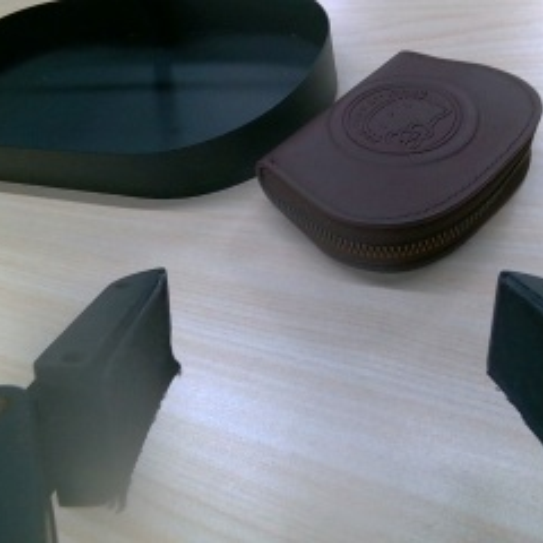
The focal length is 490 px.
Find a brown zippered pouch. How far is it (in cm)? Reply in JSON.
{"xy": [399, 170], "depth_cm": 18.2}
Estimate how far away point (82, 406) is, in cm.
6.7
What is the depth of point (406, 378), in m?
0.162
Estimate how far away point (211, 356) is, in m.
0.184
